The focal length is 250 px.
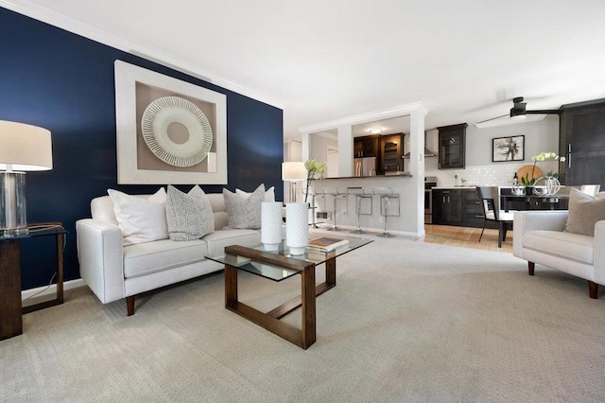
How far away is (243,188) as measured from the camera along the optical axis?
4004 mm

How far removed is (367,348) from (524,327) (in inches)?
40.7

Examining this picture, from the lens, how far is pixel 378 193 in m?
5.29

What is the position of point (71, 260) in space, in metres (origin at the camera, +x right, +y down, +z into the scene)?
(-2.15, 0.55, 2.37)

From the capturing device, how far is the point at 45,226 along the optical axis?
6.54 feet

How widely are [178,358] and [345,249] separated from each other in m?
1.20

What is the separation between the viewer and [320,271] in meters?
2.79

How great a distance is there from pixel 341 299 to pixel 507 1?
283 cm

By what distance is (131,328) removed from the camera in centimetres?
162

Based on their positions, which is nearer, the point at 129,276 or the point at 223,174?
the point at 129,276

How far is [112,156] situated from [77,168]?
31cm

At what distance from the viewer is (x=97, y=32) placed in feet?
8.11

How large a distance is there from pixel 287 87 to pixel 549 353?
3968mm

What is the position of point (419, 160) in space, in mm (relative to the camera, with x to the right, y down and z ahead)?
(2220, -782, 4848)

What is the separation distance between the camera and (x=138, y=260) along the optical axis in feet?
5.96

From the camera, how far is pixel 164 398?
1.07m

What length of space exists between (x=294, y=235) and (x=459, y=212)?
5.59m

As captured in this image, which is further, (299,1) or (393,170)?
(393,170)

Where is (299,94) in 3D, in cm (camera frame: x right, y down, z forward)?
(-5, -178, 423)

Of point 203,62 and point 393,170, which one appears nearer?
point 203,62

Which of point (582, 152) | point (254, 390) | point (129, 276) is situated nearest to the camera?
point (254, 390)

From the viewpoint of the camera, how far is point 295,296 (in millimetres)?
2068

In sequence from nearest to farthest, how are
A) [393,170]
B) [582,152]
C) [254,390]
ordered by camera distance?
[254,390], [582,152], [393,170]
